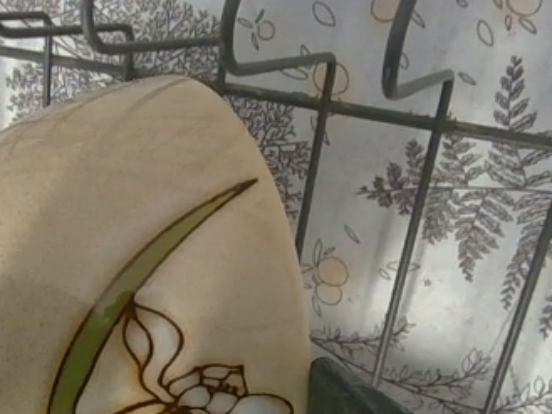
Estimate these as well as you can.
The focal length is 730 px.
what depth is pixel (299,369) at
~14.1cm
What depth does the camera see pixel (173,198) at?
~13.7cm
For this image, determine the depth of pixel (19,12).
~25.8cm
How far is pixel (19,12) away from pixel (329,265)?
~14.2cm
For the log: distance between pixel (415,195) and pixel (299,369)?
~9.7cm
